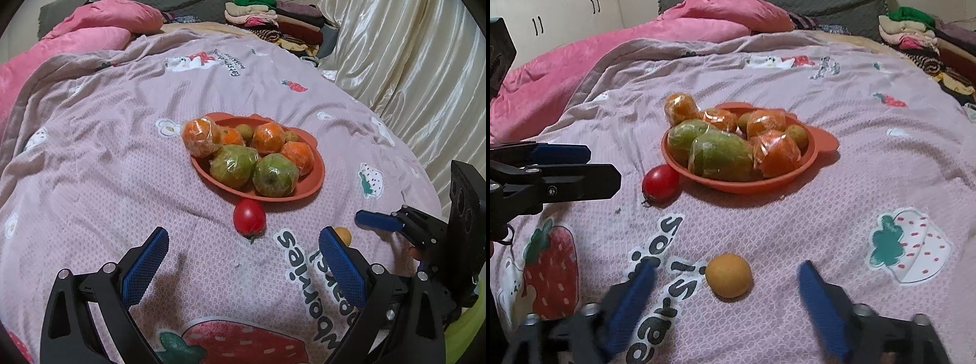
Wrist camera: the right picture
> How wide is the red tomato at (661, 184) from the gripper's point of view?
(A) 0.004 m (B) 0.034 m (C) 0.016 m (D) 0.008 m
(B) 0.034 m
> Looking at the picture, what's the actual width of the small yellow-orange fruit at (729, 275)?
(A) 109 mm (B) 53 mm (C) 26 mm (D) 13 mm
(C) 26 mm
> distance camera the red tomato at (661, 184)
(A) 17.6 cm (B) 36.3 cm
(A) 17.6 cm
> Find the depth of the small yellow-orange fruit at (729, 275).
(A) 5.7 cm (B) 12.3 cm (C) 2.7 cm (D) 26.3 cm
(B) 12.3 cm
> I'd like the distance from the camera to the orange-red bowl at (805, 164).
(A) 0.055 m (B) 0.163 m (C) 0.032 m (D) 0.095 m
(B) 0.163 m
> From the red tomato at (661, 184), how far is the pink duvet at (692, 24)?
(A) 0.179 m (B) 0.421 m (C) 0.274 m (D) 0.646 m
(D) 0.646 m
